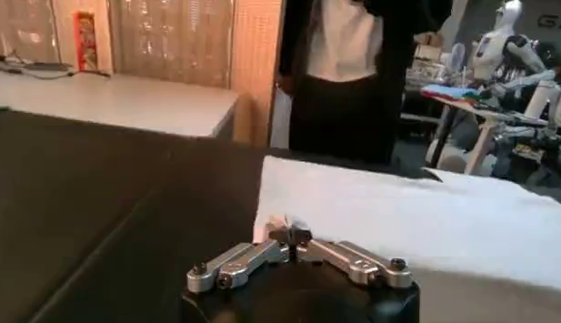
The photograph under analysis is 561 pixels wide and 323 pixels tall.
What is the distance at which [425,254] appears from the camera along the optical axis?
1.246ft

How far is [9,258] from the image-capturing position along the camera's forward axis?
289mm

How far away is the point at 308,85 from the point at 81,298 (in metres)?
0.881

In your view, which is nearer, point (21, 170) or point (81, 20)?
point (21, 170)

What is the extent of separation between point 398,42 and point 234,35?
2.283 ft

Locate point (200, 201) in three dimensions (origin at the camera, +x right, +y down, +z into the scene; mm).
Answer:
(-116, 58, 430)

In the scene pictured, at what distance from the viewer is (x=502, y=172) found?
3076 mm

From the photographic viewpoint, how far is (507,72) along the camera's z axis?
2.695 meters

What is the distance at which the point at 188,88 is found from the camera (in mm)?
1124

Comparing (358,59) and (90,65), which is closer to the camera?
(358,59)

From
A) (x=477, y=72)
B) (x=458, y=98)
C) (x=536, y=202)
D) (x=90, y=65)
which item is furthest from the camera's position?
(x=477, y=72)

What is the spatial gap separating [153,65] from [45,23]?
59.0 centimetres

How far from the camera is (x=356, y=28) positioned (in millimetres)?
905

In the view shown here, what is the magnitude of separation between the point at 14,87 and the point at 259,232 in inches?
35.20

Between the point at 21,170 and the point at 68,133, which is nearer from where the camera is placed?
the point at 21,170

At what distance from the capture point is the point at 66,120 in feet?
2.102

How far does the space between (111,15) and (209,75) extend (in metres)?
0.453

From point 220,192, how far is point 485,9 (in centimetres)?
864.7

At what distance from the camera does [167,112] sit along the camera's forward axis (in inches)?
31.62

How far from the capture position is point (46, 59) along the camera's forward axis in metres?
1.437

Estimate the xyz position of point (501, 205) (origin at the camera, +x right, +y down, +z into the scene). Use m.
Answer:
(0.393, 0.078, 0.537)

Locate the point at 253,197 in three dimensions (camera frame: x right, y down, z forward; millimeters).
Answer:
(-42, 56, 463)

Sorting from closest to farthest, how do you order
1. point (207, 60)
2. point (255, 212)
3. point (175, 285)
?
point (175, 285), point (255, 212), point (207, 60)
